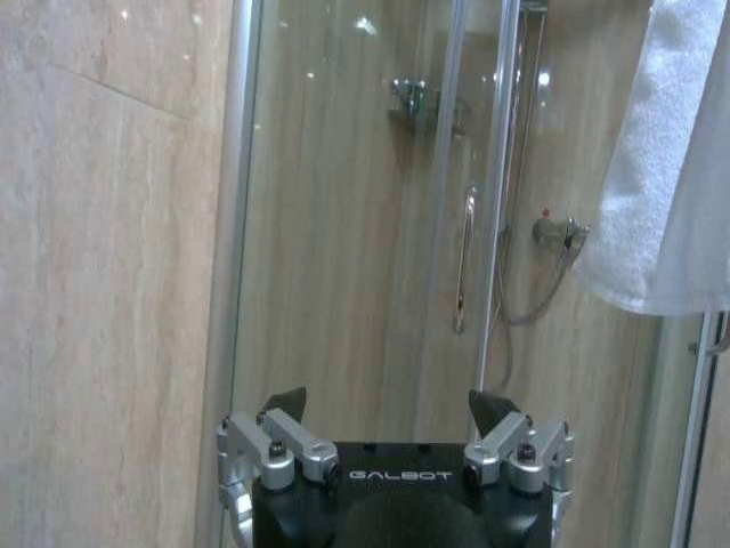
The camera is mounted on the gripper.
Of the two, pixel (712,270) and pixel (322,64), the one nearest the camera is pixel (712,270).
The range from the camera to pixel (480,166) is 52.2 cm.
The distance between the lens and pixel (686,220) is 44.2 cm.
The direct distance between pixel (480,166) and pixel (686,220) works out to 24.5 cm.
